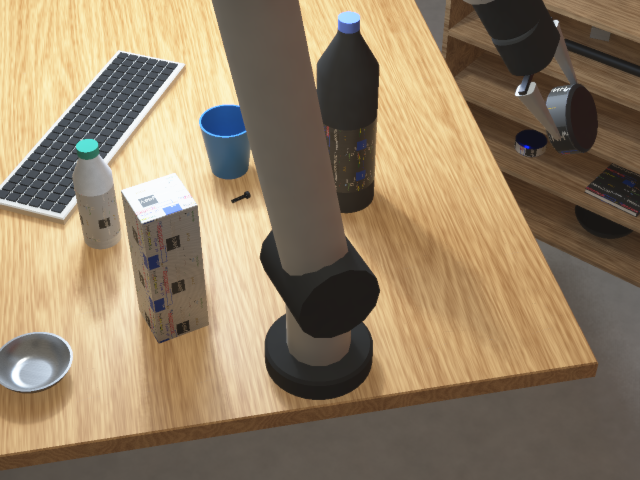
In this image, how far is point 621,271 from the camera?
9.588 feet

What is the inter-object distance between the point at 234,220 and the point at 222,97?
31.7 centimetres

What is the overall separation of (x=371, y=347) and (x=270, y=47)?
50.7cm

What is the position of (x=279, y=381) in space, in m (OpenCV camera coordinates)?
(-0.051, 0.179, 1.425)

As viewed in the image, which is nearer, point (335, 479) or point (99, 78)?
point (99, 78)

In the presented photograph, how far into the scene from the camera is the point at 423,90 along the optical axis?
192.3 centimetres

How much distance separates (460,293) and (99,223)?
0.519 metres

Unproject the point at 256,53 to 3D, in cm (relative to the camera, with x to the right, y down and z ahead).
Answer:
(-6.1, -17.8, 107.4)

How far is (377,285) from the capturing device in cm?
133.6

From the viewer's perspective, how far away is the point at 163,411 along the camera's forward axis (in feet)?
4.623

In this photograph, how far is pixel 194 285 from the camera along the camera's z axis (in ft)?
4.778

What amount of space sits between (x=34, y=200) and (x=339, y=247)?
0.595m

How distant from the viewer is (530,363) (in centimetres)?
146.9

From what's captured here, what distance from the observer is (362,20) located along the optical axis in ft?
6.851

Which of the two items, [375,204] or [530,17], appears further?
[375,204]

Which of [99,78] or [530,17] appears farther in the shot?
[99,78]

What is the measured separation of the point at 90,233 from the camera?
5.281 ft
